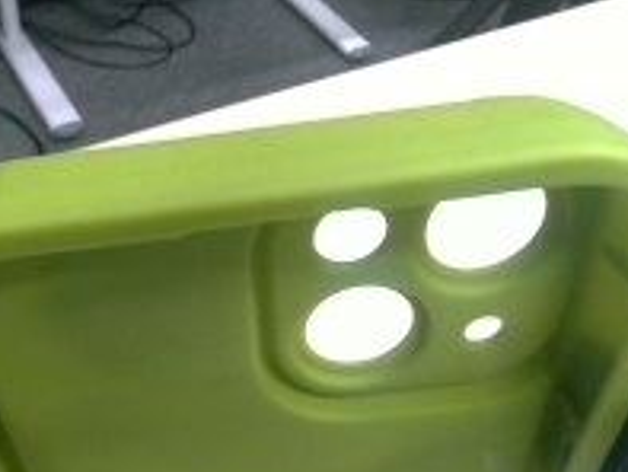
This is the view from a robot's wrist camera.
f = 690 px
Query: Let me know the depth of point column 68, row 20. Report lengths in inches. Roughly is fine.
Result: I'd estimate 65 inches.
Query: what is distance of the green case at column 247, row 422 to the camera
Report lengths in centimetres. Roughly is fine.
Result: Roughly 8 centimetres.
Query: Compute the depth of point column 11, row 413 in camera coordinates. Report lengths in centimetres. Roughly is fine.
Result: Its depth is about 7 centimetres.
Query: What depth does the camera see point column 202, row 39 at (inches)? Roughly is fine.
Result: I'd say 66 inches.
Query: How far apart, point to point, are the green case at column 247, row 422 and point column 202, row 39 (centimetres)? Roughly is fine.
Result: Around 170 centimetres, point to point.
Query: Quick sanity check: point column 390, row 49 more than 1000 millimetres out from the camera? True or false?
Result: True
